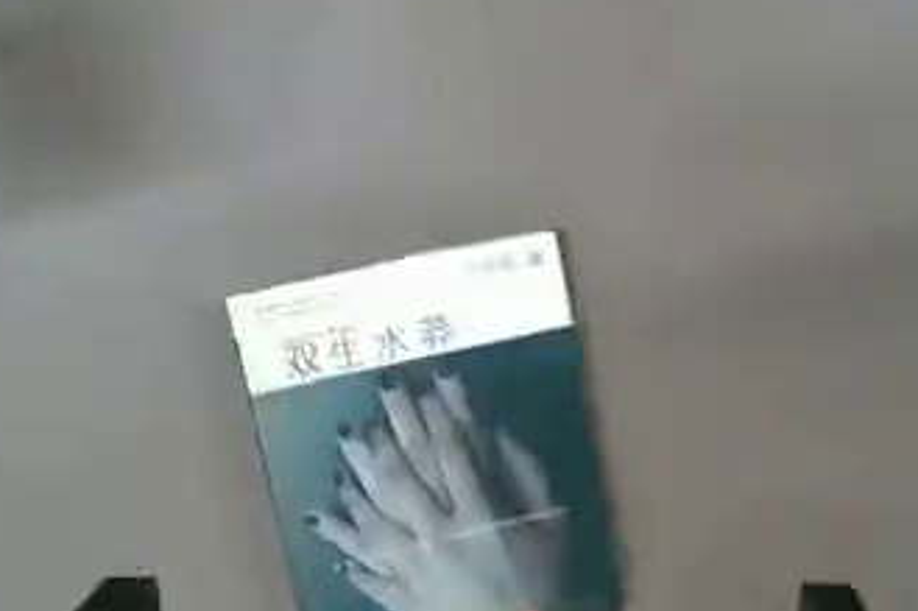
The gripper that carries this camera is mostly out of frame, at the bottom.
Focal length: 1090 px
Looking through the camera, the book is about 54 cm away.
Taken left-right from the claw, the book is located 6 cm left.
